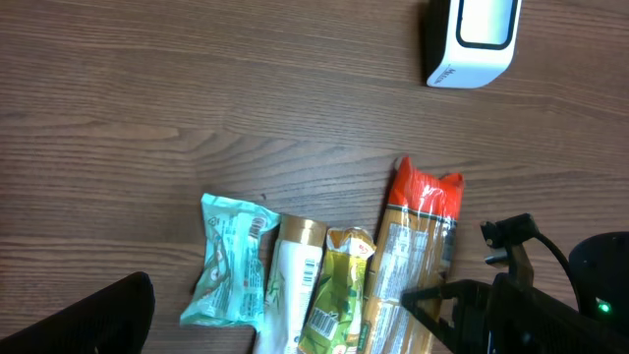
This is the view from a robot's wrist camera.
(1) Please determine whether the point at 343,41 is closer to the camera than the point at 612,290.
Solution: no
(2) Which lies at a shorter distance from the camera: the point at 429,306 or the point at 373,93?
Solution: the point at 429,306
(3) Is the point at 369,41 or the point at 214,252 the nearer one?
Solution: the point at 214,252
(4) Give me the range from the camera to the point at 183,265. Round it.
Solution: 33 cm
